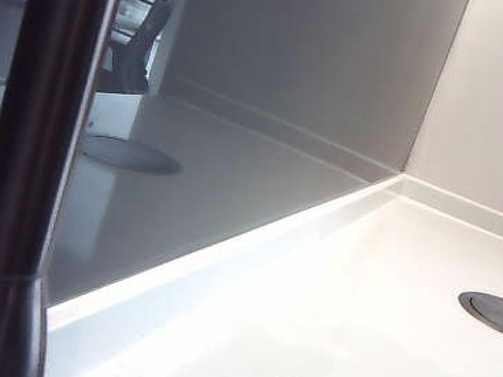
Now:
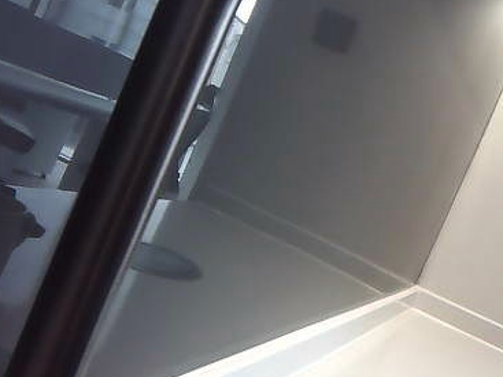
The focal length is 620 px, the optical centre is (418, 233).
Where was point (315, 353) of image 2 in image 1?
[304, 241]
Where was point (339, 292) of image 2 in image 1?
[323, 181]
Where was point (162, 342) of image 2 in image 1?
[143, 230]
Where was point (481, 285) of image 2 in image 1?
[468, 171]
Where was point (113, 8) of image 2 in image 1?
out of view
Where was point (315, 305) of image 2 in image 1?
[300, 193]
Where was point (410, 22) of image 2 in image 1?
out of view
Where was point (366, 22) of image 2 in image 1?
out of view
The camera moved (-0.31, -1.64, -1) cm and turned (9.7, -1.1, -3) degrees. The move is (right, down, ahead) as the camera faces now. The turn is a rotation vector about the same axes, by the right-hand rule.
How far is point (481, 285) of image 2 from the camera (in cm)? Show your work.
In image 1: (468, 171)
Lens distortion: small
Corrected for the turn = (468, 171) rotated by (-9.7, 1.1, 3) degrees = (480, 279)
Shift in y = 279 − 285 = -6 px, too small to triangulate
Depth by eye ≈ 140.4 cm
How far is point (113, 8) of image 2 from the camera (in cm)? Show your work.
In image 1: out of view, so can't triangulate
Depth by eye ≈ 29.5 cm
